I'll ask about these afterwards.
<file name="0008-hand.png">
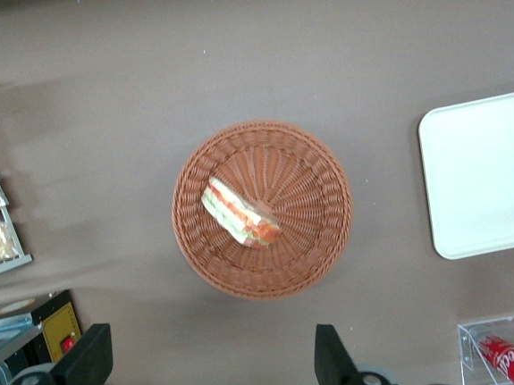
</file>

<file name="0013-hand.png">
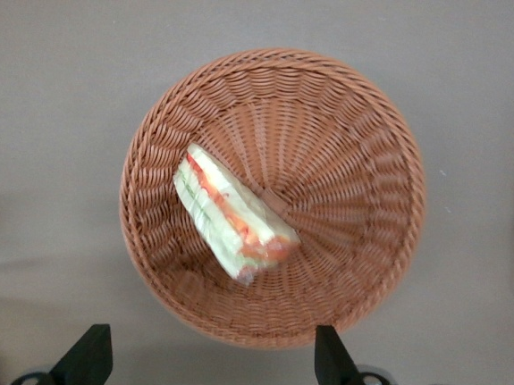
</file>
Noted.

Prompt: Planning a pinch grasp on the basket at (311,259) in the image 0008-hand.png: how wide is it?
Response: 11.5 inches

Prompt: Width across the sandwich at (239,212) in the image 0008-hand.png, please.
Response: 2.0 inches

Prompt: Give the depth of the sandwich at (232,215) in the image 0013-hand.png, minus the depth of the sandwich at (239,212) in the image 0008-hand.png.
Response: -9.0 inches

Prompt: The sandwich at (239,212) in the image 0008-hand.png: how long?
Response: 5.6 inches

